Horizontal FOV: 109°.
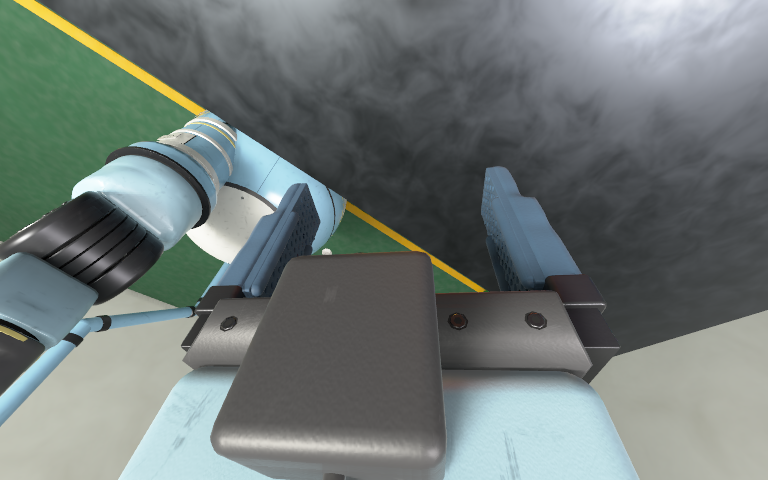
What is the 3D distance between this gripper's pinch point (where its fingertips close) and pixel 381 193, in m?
0.352

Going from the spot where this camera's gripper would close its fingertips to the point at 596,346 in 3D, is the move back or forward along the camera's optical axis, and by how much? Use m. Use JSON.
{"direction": "back", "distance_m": 0.088}

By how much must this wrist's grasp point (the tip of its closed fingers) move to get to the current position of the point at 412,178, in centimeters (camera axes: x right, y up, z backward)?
(4.3, 8.2, -32.2)

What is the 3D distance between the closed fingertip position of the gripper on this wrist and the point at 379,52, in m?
0.299

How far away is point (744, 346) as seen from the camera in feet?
5.834

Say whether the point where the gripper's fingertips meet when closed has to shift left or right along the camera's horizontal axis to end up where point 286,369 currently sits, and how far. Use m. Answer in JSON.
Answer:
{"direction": "left", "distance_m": 0.021}

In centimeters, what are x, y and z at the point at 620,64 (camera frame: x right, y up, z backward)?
(29.9, 22.2, -35.0)

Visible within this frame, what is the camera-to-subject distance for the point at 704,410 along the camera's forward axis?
5.839 ft

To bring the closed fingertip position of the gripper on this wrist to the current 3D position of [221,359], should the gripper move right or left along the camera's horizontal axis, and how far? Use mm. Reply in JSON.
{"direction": "left", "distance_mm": 46}

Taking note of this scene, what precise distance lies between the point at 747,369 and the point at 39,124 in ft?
13.821

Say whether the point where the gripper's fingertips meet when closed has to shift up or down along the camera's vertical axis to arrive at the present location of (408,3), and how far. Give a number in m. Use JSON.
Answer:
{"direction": "up", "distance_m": 0.254}

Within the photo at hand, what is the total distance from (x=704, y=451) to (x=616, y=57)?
2.643 m

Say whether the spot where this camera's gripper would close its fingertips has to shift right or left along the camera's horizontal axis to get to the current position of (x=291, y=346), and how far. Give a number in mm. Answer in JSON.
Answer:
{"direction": "left", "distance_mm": 21}

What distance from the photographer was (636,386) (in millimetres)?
2093

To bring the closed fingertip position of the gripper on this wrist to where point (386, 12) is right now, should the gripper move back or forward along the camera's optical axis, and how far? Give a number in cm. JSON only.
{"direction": "forward", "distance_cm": 17.6}

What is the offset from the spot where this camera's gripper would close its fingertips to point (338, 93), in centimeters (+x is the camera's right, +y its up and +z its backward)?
(-7.1, 18.5, -24.0)

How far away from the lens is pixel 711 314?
666 mm

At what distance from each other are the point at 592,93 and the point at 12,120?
2366 mm

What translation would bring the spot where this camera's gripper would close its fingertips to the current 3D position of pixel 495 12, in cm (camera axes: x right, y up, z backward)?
(12.5, 24.3, -16.9)

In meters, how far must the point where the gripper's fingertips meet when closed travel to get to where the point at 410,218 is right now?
0.383
